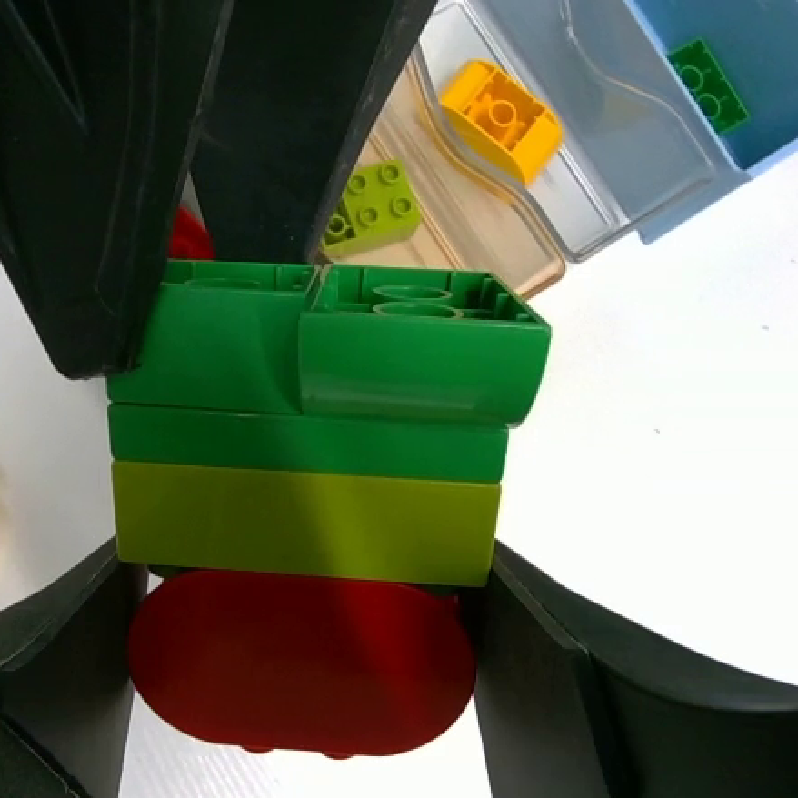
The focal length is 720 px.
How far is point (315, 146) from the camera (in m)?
0.122
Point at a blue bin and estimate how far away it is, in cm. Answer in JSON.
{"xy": [768, 80], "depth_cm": 33.1}
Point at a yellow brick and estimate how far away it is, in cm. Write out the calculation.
Position in the image: (500, 113)
Opposite edges: (450, 78), (548, 161)
Apparent span = sqrt((548 - 450)^2 + (161 - 78)^2) = 128 px
True span: about 6.1 cm
Distance from the camera = focal length * true span / apparent span = 720 * 6.1 / 128 = 34.3 cm
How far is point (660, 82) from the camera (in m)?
0.296
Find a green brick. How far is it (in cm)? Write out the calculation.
Position in the image: (713, 80)
Opposite edges: (684, 45), (735, 128)
Apparent span = sqrt((735 - 684)^2 + (128 - 45)^2) = 97 px
True span: about 4.8 cm
Distance from the camera = focal length * true span / apparent span = 720 * 4.8 / 97 = 35.6 cm
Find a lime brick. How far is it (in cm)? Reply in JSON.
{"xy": [371, 204], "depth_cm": 32.3}
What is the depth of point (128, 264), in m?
0.095
